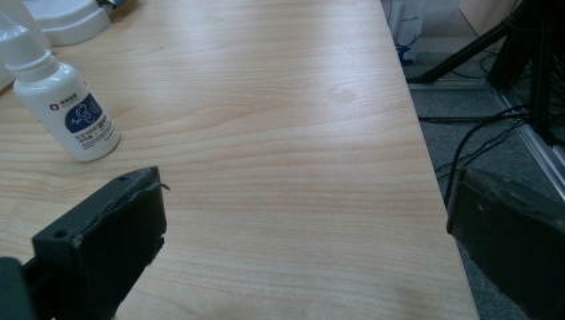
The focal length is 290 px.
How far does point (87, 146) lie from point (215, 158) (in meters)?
0.08

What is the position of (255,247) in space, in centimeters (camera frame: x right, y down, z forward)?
(-1.2, 3.8, 12.7)

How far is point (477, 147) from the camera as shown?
0.93 metres

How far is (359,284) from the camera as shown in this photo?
0.11 meters

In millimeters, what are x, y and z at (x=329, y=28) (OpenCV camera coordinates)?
(45, -124, 273)

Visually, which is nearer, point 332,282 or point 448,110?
point 332,282

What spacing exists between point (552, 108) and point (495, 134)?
171 millimetres

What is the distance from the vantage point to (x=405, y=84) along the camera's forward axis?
0.20 metres

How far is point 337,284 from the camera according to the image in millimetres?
113

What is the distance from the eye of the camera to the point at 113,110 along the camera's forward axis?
0.21 m

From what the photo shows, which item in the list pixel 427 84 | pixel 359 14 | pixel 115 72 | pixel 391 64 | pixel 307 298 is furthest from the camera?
pixel 427 84

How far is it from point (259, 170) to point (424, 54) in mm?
1382

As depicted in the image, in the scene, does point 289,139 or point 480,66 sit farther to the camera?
point 480,66

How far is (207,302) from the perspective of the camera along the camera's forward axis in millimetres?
113

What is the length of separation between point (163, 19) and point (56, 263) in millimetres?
348

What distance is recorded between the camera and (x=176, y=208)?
14.6cm

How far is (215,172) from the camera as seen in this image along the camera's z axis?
0.526 ft
